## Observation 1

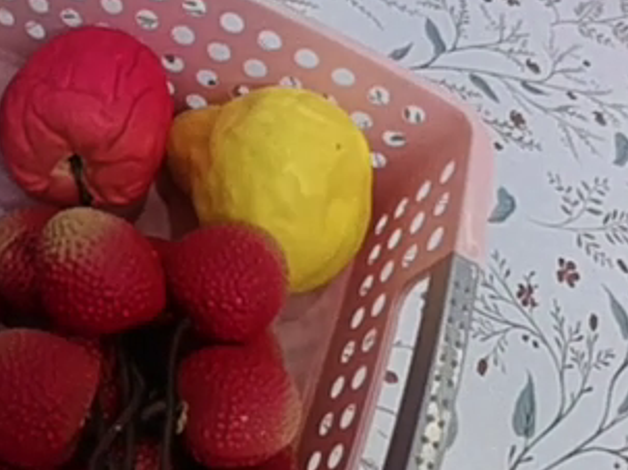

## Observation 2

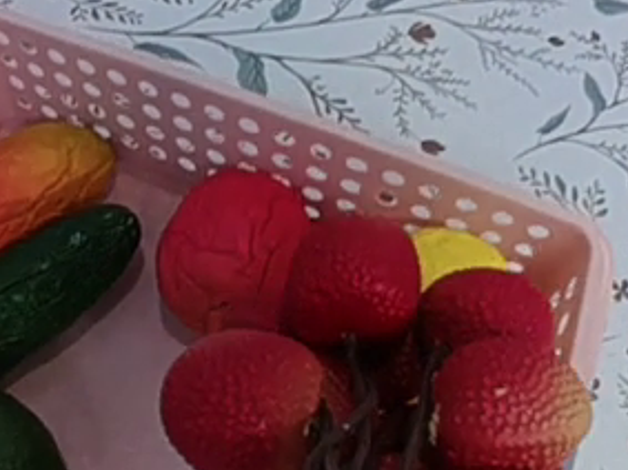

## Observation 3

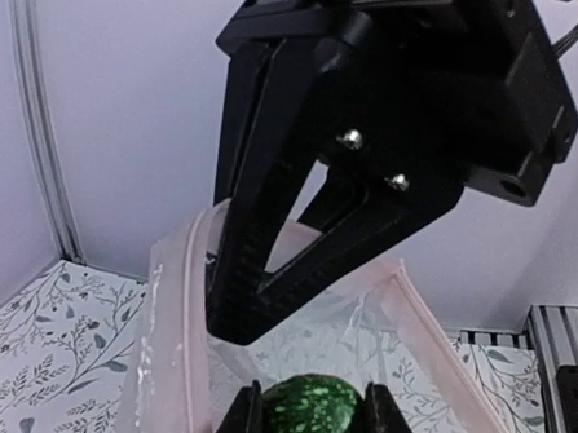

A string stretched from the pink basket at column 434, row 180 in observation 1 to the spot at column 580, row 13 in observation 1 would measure 30.4 cm.
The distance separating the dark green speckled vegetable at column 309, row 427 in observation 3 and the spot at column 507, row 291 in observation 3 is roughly 52.1 cm.
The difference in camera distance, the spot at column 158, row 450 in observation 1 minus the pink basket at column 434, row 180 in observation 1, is -7.3 cm.
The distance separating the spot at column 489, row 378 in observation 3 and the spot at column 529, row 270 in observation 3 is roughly 15.6 cm.
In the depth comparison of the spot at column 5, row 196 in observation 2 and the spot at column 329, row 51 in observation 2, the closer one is the spot at column 5, row 196 in observation 2.
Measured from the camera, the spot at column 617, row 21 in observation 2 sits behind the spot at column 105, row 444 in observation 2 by 12.3 cm.
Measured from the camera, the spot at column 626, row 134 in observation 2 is 38.8 cm away.
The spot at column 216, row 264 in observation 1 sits 20.1 cm from the camera.
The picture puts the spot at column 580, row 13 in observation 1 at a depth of 48.1 cm.
